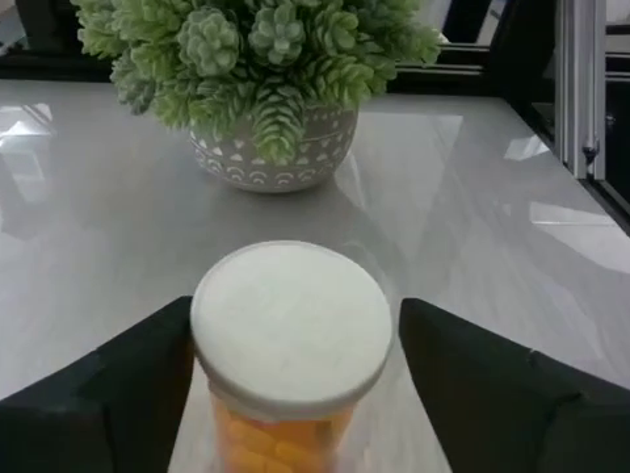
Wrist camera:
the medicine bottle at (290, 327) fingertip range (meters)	0.020
